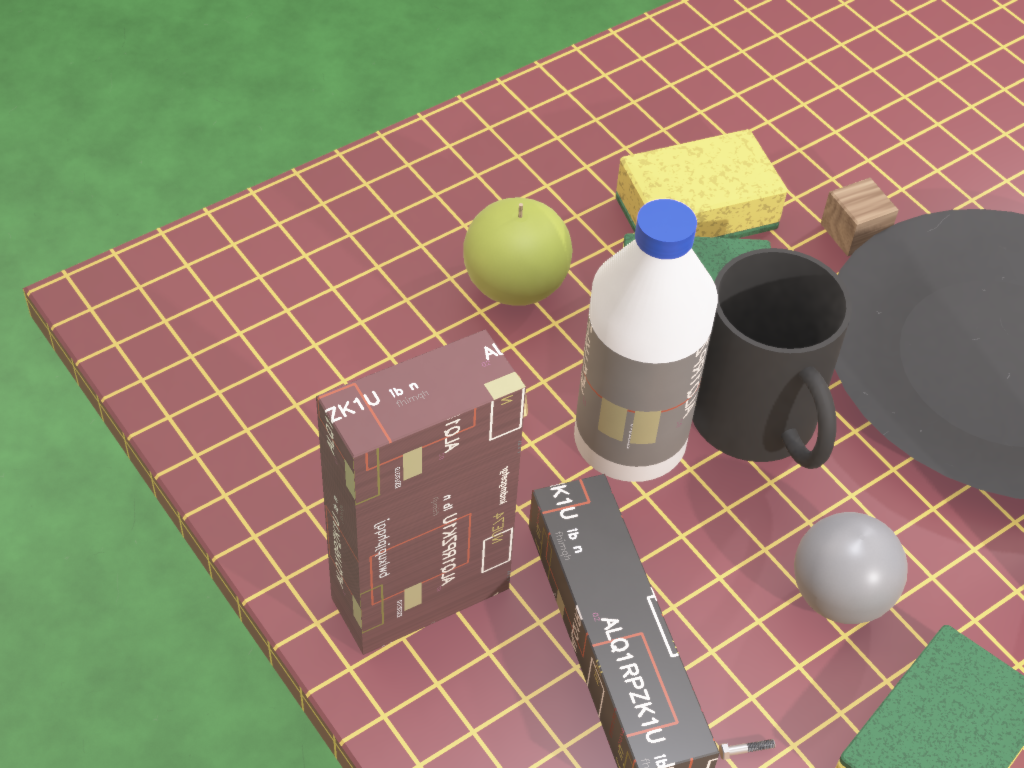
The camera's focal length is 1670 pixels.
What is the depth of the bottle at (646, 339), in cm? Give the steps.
Physical span ≈ 6.5 cm
Endpoints: (586, 331), (707, 348)
Apparent span = √((707 − 586)² + (348 − 331)²) = 122 px
Depth = focal length × physical span / apparent span = 1670 × 6.5 / 122 = 89.0 cm
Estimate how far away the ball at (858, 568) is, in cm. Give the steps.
Physical span ≈ 5.8 cm
Endpoints: (794, 568), (906, 568)
Apparent span = 906 − 794 = 112 px
Depth = focal length × physical span / apparent span = 1670 × 5.8 / 112 = 86.5 cm
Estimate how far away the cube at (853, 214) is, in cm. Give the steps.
Physical span ≈ 4.3 cm
Endpoints: (829, 234), (882, 191)
Apparent span = √((882 − 829)² + (234 − 191)²) = 68 px
Depth = focal length × physical span / apparent span = 1670 × 4.3 / 68 = 105.6 cm
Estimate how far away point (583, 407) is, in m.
0.940
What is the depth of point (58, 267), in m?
1.925
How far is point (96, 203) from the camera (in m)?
1.991
